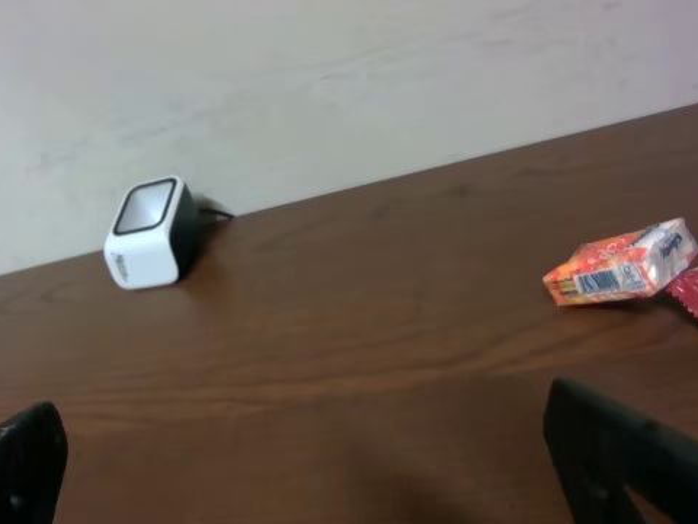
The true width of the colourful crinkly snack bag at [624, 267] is 1.6 inches.
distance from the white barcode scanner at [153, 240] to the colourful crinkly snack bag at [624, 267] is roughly 16.1 inches
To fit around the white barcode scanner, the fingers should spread 4.5 inches.
